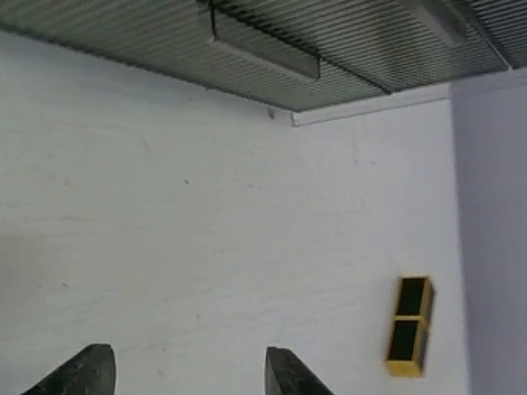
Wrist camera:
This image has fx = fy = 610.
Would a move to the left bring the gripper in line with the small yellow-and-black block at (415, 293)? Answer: No.
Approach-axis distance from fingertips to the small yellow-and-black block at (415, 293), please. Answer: 20.6cm.
